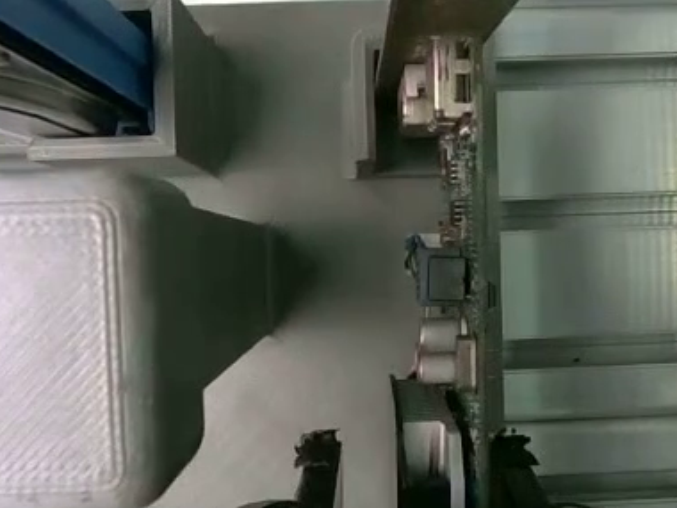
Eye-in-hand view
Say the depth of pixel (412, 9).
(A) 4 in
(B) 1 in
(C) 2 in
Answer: (A)
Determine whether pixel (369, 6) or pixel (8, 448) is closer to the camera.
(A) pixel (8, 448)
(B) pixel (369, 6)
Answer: (A)
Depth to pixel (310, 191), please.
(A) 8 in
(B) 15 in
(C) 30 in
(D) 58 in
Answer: (A)
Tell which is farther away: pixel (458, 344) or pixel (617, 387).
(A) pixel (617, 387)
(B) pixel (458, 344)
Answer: (A)
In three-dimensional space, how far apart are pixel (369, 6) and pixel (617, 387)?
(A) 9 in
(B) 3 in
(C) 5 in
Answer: (C)
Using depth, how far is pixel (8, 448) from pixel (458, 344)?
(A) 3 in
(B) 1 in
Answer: (A)
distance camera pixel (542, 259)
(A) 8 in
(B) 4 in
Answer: (A)
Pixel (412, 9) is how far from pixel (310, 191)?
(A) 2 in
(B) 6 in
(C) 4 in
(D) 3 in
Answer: (C)
